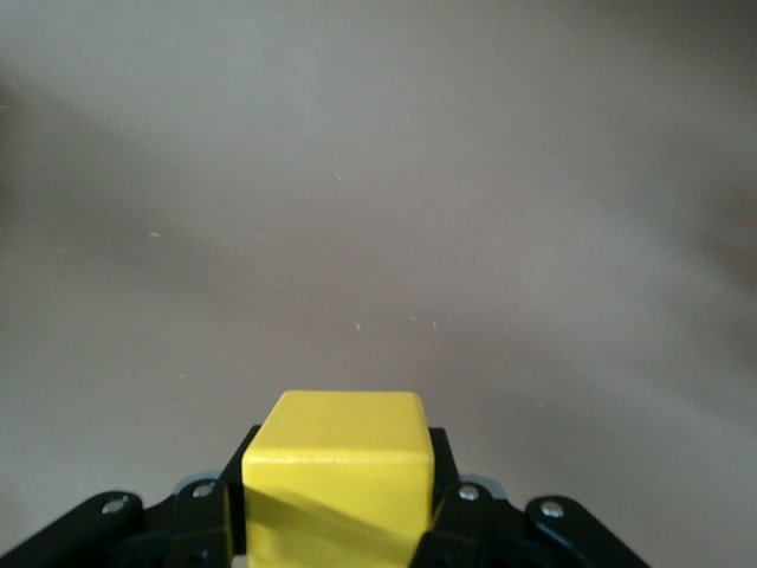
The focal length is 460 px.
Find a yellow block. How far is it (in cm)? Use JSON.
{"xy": [337, 466], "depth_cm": 12.3}
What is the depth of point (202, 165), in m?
0.43
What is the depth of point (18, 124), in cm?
44.2
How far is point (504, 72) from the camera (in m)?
0.40
